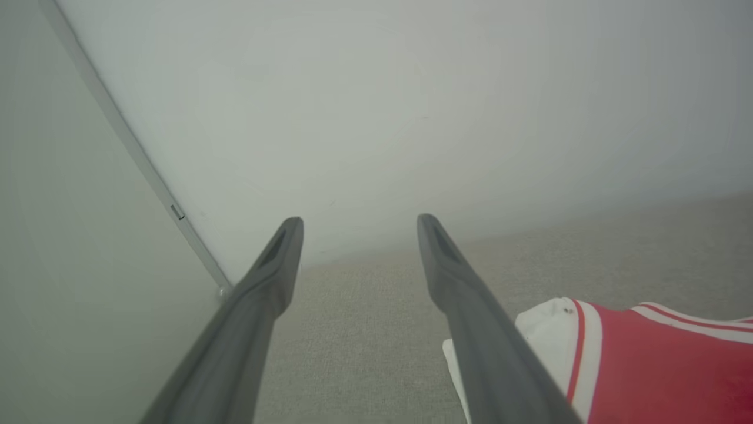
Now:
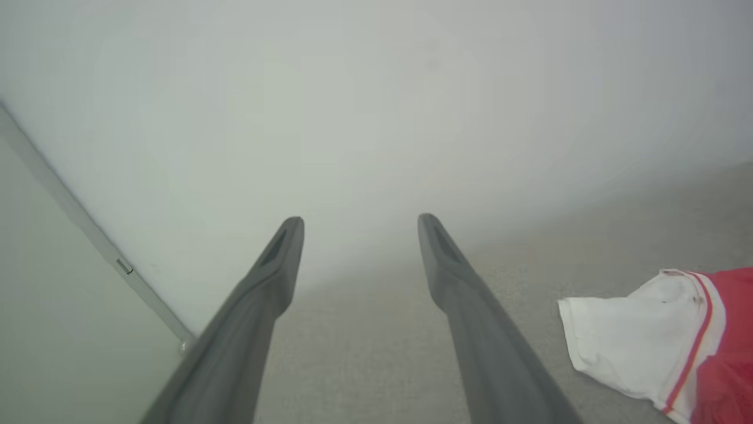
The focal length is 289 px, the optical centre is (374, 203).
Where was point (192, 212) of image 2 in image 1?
[239, 169]
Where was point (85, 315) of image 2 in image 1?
[140, 251]
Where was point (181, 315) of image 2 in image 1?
[222, 264]
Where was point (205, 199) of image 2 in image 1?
[252, 157]
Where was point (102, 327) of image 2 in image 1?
[154, 263]
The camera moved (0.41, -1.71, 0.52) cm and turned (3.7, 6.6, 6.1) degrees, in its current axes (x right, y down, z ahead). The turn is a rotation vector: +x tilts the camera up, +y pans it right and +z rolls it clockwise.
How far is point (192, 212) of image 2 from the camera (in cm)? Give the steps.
Match in image 1: (239, 169)
Lens distortion: small
With the camera's turn undone = (239, 169) rotated by (-3.7, -6.6, -6.1) degrees = (195, 203)
Parallax in y = 203 − 212 = -9 px, too small to triangulate
Estimated depth ≈ 55.3 cm
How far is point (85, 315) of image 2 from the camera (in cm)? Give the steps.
Match in image 1: (140, 251)
Lens distortion: too large to triangulate
Estimated depth ≈ 45.0 cm
